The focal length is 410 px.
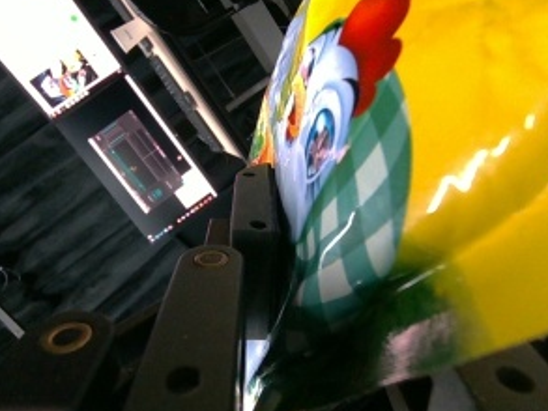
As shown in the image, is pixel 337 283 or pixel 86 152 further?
pixel 86 152

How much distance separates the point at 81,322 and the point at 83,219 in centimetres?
232.8

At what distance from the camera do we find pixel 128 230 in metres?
2.239

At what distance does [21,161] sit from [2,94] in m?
0.335

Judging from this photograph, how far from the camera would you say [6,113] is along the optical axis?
197.4 cm

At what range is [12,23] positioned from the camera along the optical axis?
1.473 meters

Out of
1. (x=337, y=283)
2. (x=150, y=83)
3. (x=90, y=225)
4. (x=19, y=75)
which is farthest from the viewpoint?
(x=90, y=225)

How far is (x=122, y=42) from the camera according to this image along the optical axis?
1.270 m

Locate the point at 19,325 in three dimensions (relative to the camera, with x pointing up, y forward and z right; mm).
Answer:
(-654, 2177, -1377)

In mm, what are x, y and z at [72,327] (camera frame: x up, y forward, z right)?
(-20, 66, -33)

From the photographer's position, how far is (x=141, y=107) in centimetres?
166.4

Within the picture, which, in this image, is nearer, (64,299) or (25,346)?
(25,346)

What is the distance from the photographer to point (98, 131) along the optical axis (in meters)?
1.654

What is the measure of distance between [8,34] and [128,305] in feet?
4.891

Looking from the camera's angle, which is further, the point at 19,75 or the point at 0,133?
the point at 0,133

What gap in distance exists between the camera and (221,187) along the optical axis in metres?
1.803

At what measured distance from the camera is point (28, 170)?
80.88 inches

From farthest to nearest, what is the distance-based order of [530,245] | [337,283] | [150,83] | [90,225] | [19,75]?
[90,225] > [150,83] > [19,75] > [337,283] > [530,245]

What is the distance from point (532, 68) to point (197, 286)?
0.196 ft

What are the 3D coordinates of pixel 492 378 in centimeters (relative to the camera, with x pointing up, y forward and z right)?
(-2.4, 5.7, 3.0)

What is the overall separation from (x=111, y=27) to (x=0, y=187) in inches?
42.51

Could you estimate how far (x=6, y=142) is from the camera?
200.4 centimetres

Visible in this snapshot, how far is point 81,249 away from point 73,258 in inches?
2.63
